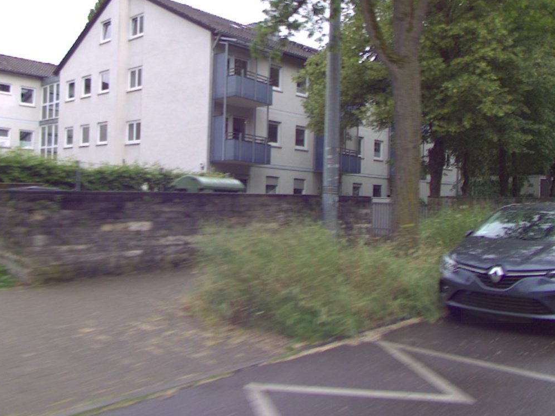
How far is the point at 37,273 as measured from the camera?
7.80 metres

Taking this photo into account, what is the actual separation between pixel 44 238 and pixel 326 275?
162 inches

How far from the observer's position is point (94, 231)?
8.56 m

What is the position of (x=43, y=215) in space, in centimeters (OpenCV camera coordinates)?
(-348, 11, 787)

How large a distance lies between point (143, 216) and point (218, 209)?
180 centimetres

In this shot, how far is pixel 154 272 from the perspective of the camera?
917cm

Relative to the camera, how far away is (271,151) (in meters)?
28.4

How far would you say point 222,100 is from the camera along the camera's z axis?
25.9 m

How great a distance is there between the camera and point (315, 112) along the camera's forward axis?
21.1m

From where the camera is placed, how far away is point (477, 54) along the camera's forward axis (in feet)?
63.9

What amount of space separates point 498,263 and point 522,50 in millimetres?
14257

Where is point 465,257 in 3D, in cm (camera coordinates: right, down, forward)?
(226, 58, 744)

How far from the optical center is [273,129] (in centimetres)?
3128

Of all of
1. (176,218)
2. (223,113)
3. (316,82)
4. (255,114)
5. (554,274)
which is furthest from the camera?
(255,114)

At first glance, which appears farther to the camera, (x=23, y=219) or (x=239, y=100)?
(x=239, y=100)

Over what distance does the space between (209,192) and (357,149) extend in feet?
76.9

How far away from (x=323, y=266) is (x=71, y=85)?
111 feet

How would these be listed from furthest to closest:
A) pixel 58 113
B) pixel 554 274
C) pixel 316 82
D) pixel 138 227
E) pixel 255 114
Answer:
pixel 58 113, pixel 255 114, pixel 316 82, pixel 138 227, pixel 554 274

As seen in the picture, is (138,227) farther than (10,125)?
No

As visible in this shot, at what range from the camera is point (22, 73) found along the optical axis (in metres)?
33.6

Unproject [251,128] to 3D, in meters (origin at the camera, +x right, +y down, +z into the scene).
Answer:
(-1.31, -3.78, 27.48)

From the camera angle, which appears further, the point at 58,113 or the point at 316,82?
the point at 58,113

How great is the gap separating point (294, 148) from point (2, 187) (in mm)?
21555
